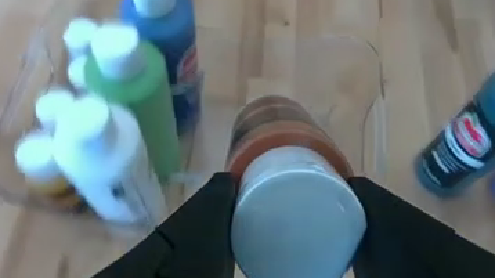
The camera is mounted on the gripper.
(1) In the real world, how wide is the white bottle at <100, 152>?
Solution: 1.7 inches.
